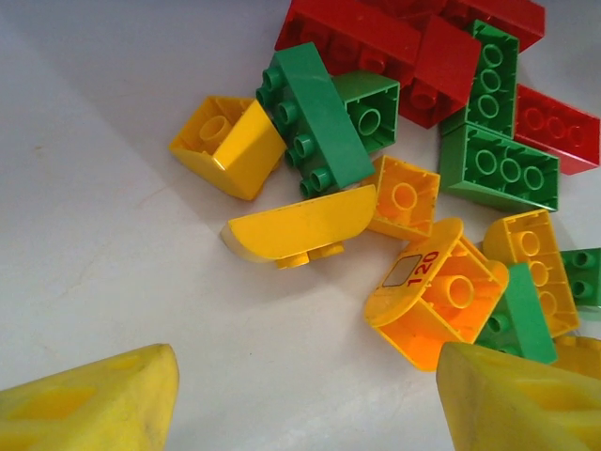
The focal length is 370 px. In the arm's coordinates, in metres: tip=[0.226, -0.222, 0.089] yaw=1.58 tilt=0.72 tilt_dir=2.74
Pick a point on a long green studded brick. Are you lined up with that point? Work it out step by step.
Long green studded brick: pixel (299, 96)
Spot straight below the gripper: (252, 336)
Gap right in the image ≈ 0.011 m
Gap up in the image ≈ 0.098 m
Image right, in the arm's axes = (cos(yaw), sin(yaw)) = (cos(1.58), sin(1.58)) = (-0.009, 1.000)
Image up, in the arm's axes = (-sin(yaw), cos(yaw)) = (-1.000, -0.009)
Move = gap right × image right + gap up × image up = 0.011 × (-0.009, 1.000) + 0.098 × (-1.000, -0.009) = (-0.098, 0.010) m
Target = tip + move = (0.226, -0.222) + (-0.098, 0.010) = (0.128, -0.212) m
Distance to move = √((-0.098)² + 0.010²) = 0.099 m
Lined up (within 0.02 m)? 0.099 ≥ 0.02, so no
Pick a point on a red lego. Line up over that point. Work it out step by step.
Red lego: pixel (549, 126)
Spot straight below the gripper: (252, 336)
Gap right in the image ≈ 0.166 m
Gap up in the image ≈ 0.111 m
Image right, in the arm's axes = (cos(yaw), sin(yaw)) = (cos(1.58), sin(1.58)) = (-0.009, 1.000)
Image up, in the arm's axes = (-sin(yaw), cos(yaw)) = (-1.000, -0.009)
Move = gap right × image right + gap up × image up = 0.166 × (-0.009, 1.000) + 0.111 × (-1.000, -0.009) = (-0.112, 0.165) m
Target = tip + move = (0.226, -0.222) + (-0.112, 0.165) = (0.114, -0.057) m
Distance to move = √((-0.112)² + 0.165²) = 0.199 m
Already lined up (within 0.02 m)? 0.199 ≥ 0.02, so no
